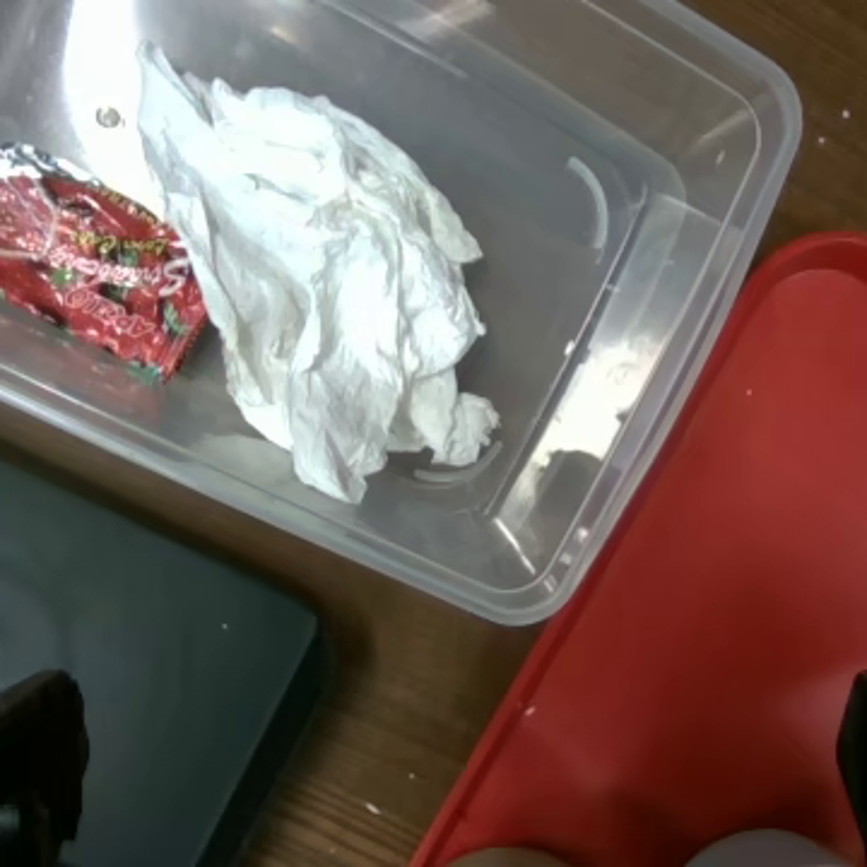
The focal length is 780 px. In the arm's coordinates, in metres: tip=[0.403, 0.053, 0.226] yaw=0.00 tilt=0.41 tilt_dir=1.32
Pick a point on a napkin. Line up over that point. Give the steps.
Napkin: pixel (323, 266)
Spot straight below the gripper: (407, 481)
Gap right in the image ≈ -0.029 m
Gap up in the image ≈ 0.079 m
Image right, in the arm's axes = (cos(yaw), sin(yaw)) = (cos(0.00), sin(0.00)) = (1.000, 0.000)
Image up, in the arm's axes = (-sin(yaw), cos(yaw)) = (0.000, 1.000)
Move = gap right · image right + gap up · image up = -0.029 · (1.000, 0.000) + 0.079 · (0.000, 1.000) = (-0.029, 0.079) m
New position = tip + move = (0.403, 0.053) + (-0.029, 0.079) = (0.374, 0.132) m
Distance to move = √((-0.029)² + 0.079²) = 0.084 m
Already lined up (within 0.02 m)? 0.084 ≥ 0.02, so no
